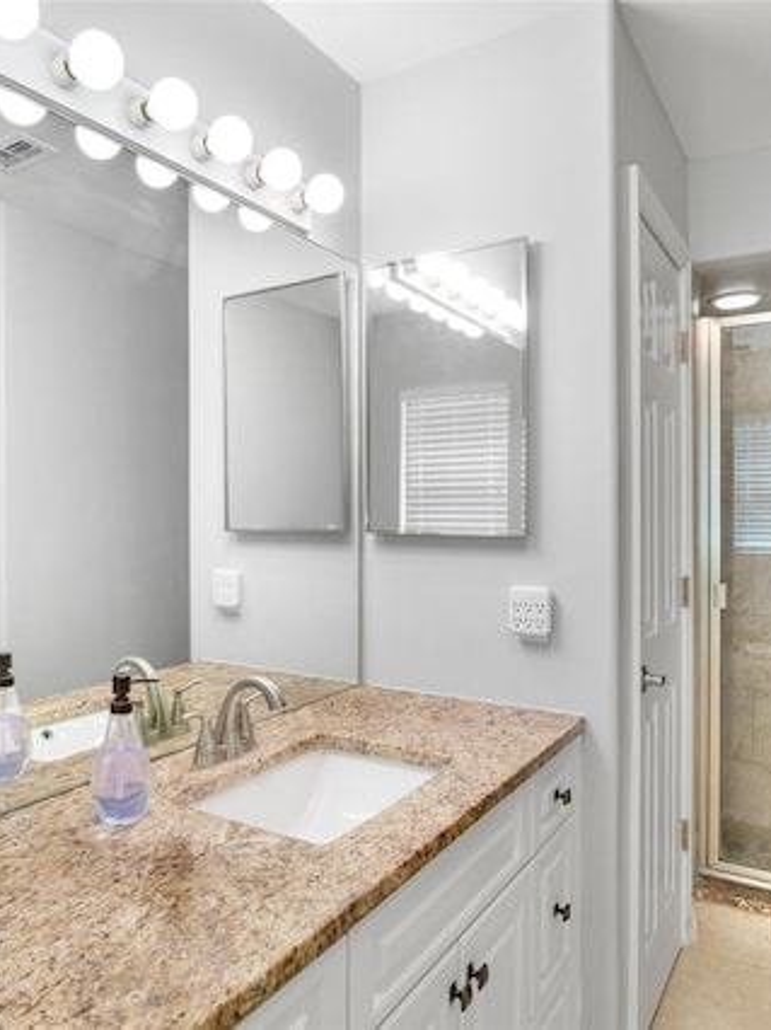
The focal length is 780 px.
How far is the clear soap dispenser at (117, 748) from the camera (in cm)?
114.7
